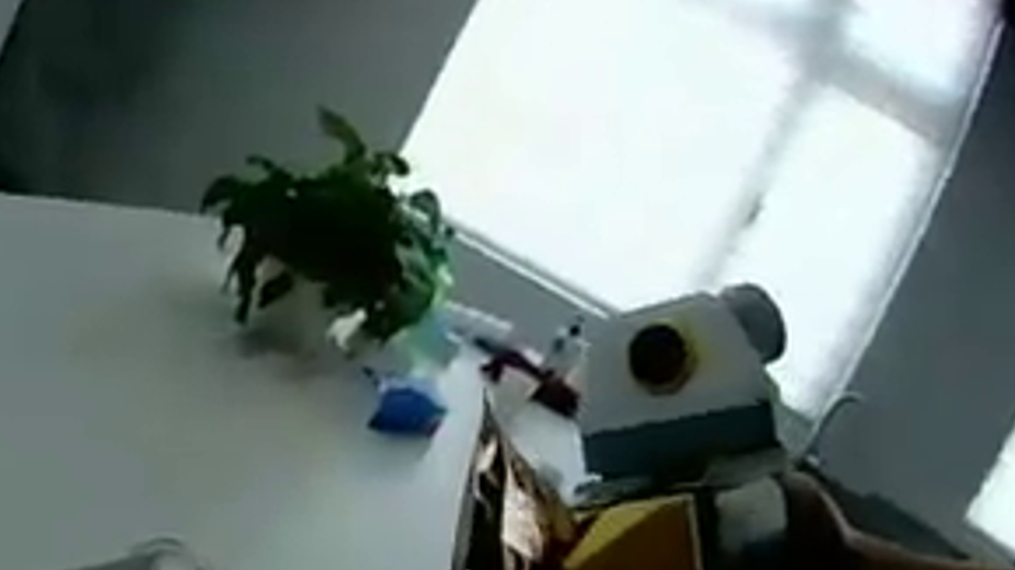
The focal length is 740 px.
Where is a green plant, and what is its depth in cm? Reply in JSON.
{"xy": [337, 225], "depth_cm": 109.7}
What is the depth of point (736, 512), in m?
0.21
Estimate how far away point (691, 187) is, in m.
2.41
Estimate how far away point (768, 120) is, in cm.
229.9
